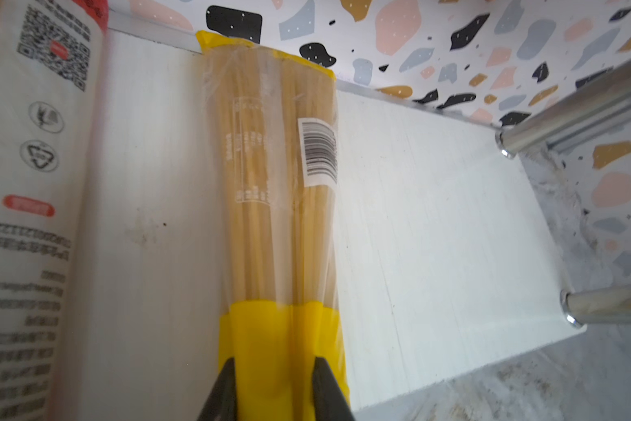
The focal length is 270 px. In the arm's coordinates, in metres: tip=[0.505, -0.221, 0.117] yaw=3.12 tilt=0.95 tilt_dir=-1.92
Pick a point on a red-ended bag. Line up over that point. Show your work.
Red-ended bag: pixel (9, 216)
Where the gripper would land: (278, 379)
Error right in the picture ≈ -0.088 m
Error up in the picture ≈ 0.044 m
Picture right, in the arm's axes = (cos(yaw), sin(yaw)) = (cos(3.12), sin(3.12)) = (-1.000, 0.022)
Picture up, in the arm's axes = (-sin(yaw), cos(yaw)) = (-0.022, -1.000)
Move = error right × picture right + error up × picture up = -0.088 × (-1.000, 0.022) + 0.044 × (-0.022, -1.000) = (0.087, -0.046) m
New position = tip + move = (0.505, -0.221) + (0.087, -0.046) = (0.592, -0.267) m
Length of the move = √(0.087² + (-0.046)²) = 0.098 m
Lined up to begin with (within 0.02 m)? 0.098 ≥ 0.02, so no
